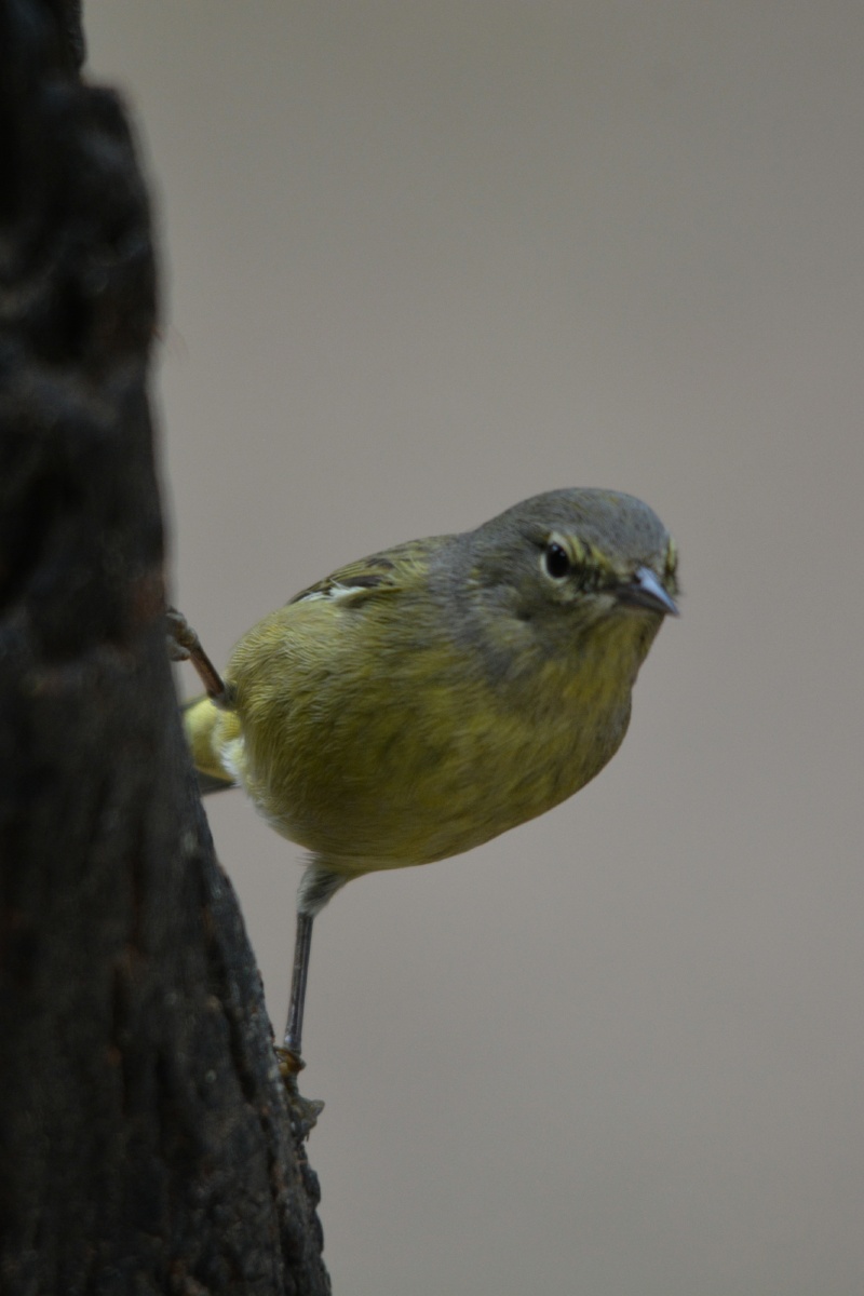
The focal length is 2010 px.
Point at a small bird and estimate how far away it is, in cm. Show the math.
Location: (435, 688)
Edge pixels: (257, 805), (669, 537)
Size in the image = √((669 - 257)² + (805 - 537)²) = 491 px
True size ≈ 6.2 cm
Depth = focal length × true size / size in the image = 2010 × 6.2 / 491 = 25.4 cm
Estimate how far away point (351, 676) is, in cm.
25.6
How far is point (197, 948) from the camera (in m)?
0.20
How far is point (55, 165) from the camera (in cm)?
16.1
